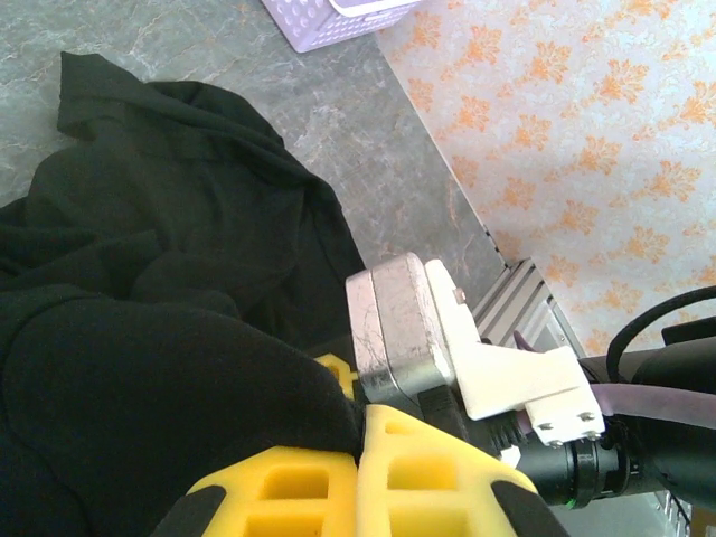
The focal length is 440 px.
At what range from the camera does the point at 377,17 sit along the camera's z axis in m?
0.546

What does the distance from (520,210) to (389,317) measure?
0.635m

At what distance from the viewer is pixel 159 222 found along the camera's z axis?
30.8 cm

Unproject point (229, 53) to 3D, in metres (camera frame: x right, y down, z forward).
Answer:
(-0.125, -0.220, 0.445)

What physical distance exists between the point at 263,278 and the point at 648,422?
0.876 feet

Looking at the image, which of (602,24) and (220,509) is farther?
(602,24)

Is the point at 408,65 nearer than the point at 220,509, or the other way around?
the point at 220,509

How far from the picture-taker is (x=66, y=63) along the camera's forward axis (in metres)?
0.298

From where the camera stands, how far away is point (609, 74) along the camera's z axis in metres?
0.548

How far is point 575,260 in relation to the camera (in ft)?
2.222

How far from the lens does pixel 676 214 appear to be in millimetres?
573

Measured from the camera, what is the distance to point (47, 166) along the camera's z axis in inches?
11.03

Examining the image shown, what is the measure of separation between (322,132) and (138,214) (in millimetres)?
253

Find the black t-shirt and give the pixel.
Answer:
(168, 336)

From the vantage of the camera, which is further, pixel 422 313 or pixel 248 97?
pixel 248 97

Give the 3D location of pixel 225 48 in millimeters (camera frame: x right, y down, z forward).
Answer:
(-129, -224, 443)

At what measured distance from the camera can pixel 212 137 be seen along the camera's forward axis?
0.353 metres
